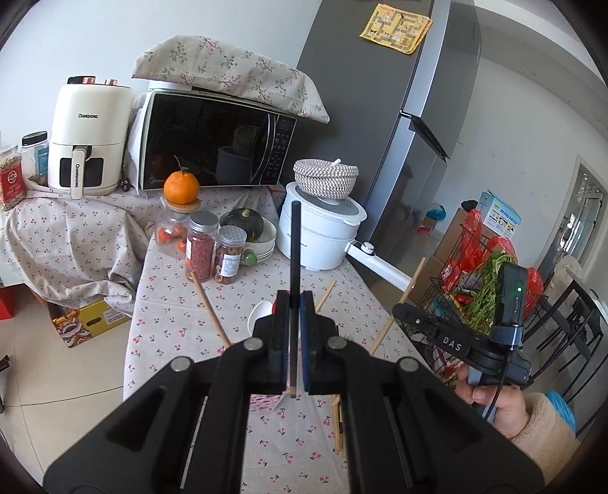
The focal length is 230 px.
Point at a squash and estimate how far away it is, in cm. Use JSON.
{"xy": [250, 220], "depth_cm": 56.3}
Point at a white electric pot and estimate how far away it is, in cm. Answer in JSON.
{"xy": [330, 224], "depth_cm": 55.9}
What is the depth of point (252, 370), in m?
0.07
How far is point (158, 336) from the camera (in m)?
0.33
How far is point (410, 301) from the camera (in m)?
1.21
